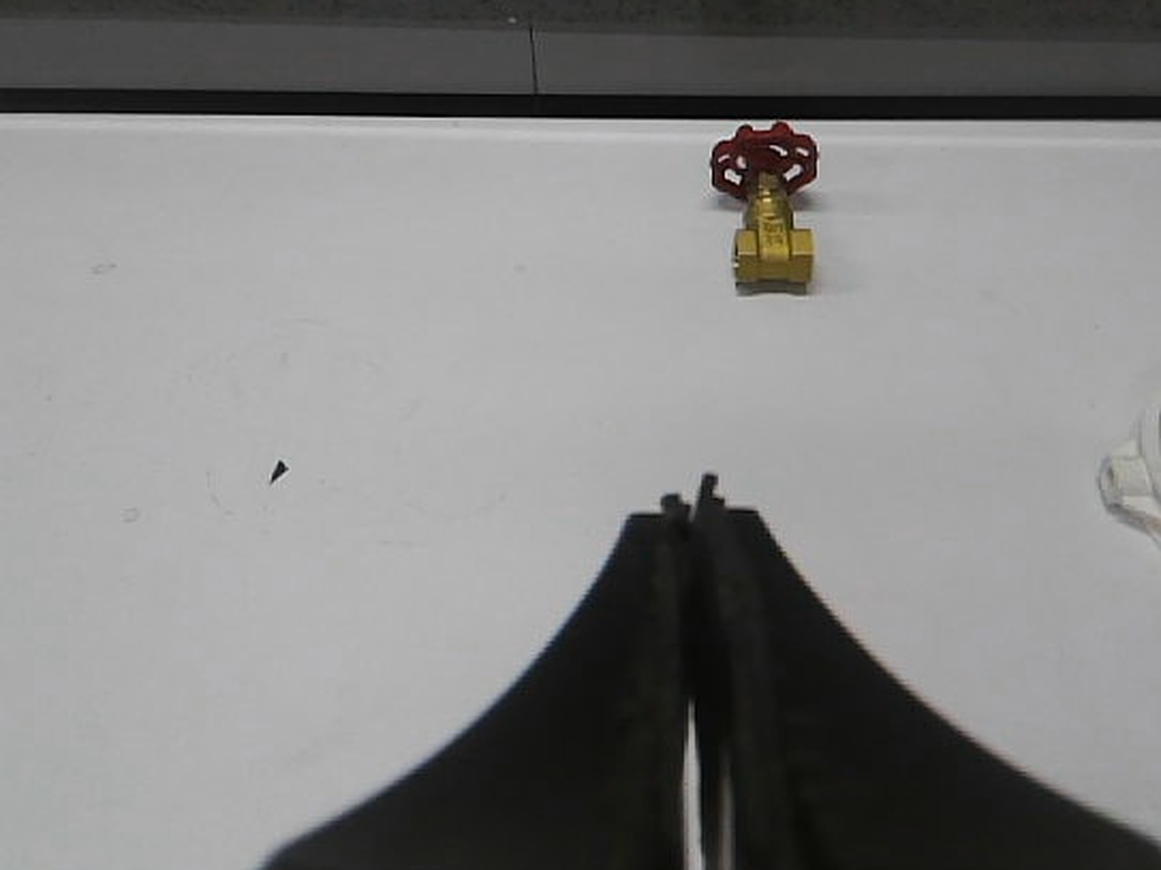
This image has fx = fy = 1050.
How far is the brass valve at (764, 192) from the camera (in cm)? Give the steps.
Real span ≈ 7.2 cm
Edge pixels: (764, 131), (764, 283)
Apparent span = 283 − 131 = 152 px
Distance = focal length × real span ÷ apparent span = 1050 × 7.2 ÷ 152 = 49.7 cm
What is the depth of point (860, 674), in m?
0.08
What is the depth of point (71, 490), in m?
0.39
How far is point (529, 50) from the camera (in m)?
0.53
